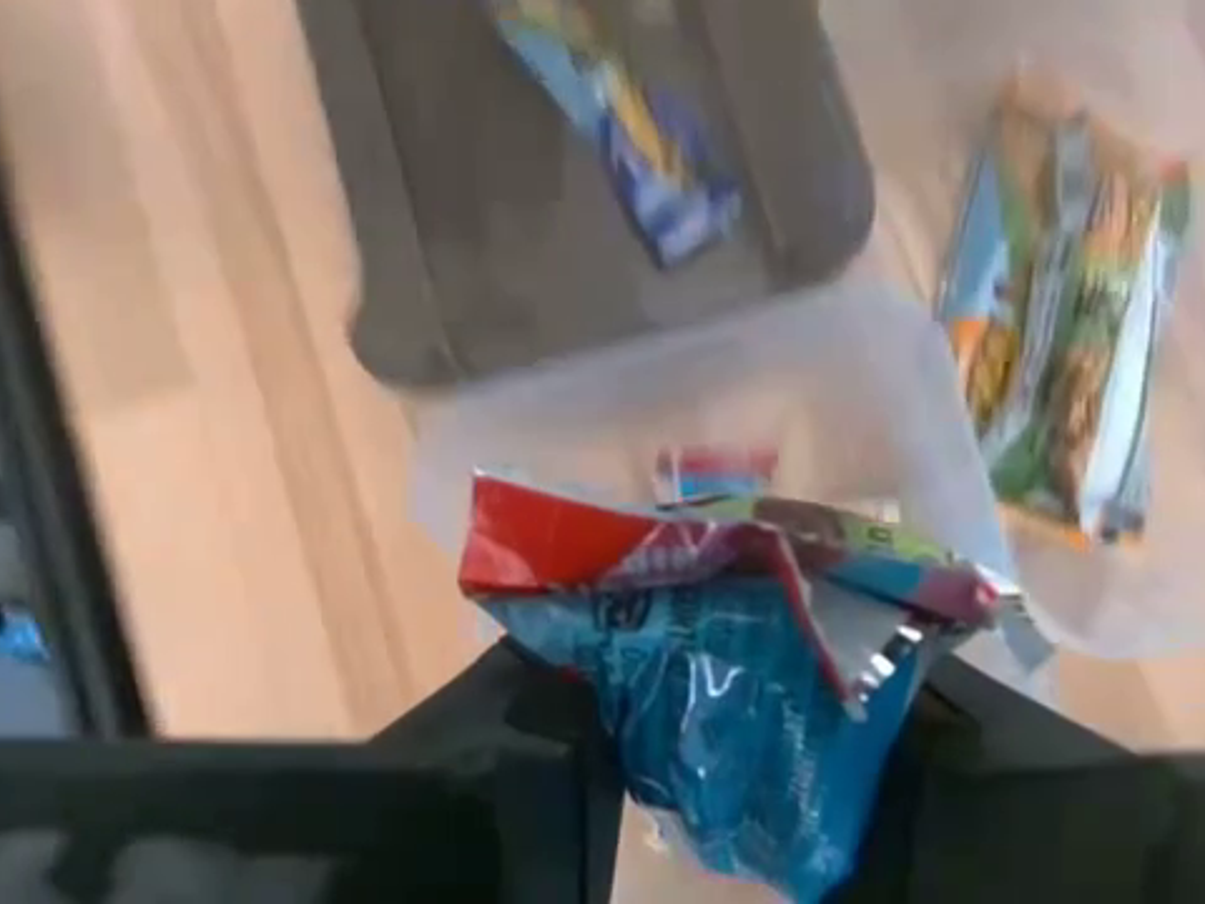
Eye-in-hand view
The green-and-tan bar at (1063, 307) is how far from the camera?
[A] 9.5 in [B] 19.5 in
A
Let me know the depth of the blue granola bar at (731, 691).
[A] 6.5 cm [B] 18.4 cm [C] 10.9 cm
A
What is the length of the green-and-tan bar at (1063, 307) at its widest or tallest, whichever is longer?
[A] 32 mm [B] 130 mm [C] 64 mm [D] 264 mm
B
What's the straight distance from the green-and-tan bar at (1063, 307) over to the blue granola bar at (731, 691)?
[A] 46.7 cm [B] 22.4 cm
B
